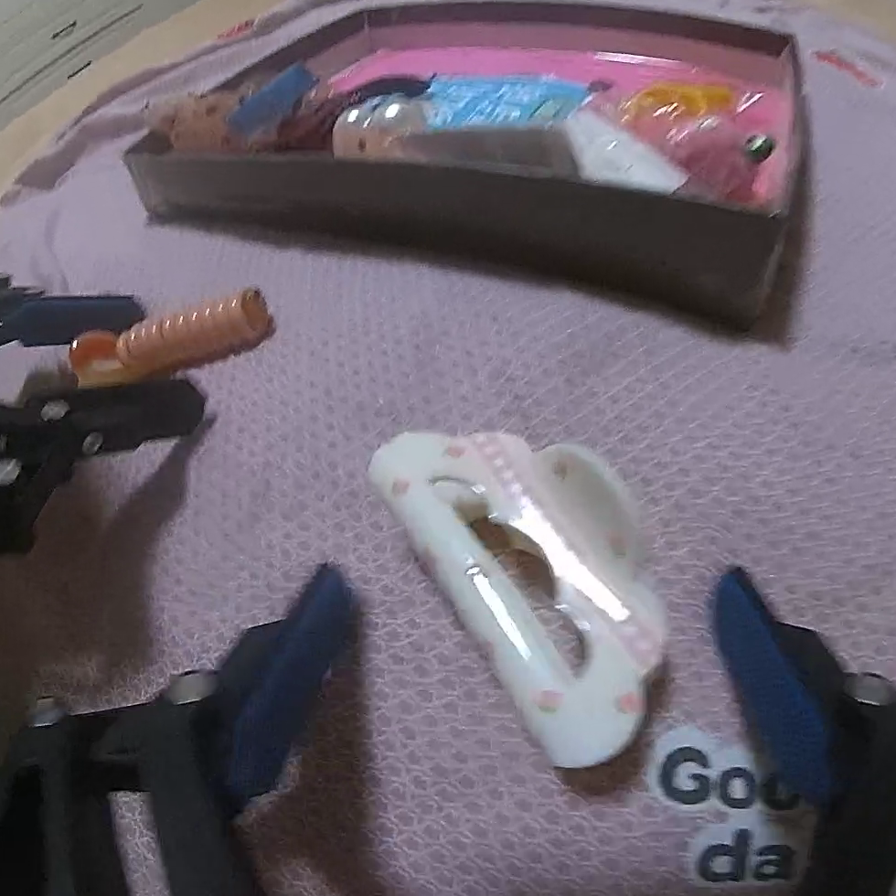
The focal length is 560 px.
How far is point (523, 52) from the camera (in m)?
0.303
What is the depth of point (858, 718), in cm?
6.2
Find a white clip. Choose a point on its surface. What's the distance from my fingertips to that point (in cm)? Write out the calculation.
Where the fingertips would meet: pixel (535, 584), depth ≈ 12.9 cm
White clip: pixel (559, 503), depth ≈ 10.4 cm
Ahead = object depth - fingertip depth = 10.4 - 12.9 = -2.5 cm
Right of the fingertips ≈ 0.4 cm
Down from the fingertips ≈ -2.3 cm
Total distance = √(ahead² + right² + down²) = √((-2.5)² + 0.4² + (-2.3)²) = 3.4 cm
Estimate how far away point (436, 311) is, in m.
0.164
